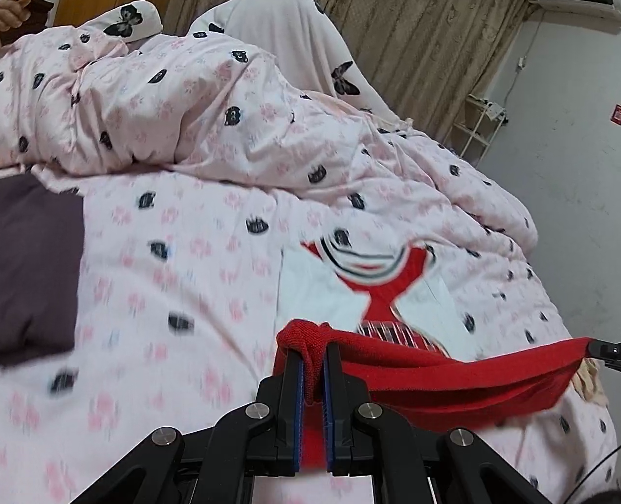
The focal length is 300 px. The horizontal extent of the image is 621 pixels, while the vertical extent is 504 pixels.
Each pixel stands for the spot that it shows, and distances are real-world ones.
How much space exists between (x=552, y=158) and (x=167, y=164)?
1869 millimetres

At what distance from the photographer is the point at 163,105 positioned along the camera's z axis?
0.34 meters

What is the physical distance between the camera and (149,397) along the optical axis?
0.17 meters

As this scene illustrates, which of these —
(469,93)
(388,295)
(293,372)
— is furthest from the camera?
(469,93)

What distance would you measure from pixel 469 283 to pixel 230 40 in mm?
603

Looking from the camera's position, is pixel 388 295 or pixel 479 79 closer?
pixel 388 295

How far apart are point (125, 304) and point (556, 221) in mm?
1798

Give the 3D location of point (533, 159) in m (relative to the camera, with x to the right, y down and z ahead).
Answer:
(1.365, -0.599, 1.399)

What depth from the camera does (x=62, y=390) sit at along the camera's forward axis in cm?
14.1

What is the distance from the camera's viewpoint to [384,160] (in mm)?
580

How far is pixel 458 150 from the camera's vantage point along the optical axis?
1935 mm

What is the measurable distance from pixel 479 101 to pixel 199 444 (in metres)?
2.34

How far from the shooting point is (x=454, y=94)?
5.780ft

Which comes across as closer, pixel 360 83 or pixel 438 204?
pixel 438 204

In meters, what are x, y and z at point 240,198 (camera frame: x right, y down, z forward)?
(-0.098, -0.077, 0.412)

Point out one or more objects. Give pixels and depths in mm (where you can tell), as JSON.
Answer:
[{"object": "white pillow", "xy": [287, 44], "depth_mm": 704}, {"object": "dark purple garment", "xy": [13, 268]}, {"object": "red jersey", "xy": [444, 376], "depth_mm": 140}, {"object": "pale pink quilt", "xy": [170, 259], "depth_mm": 304}]

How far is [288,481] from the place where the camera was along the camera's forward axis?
0.16 m

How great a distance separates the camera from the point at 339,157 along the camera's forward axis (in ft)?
1.50
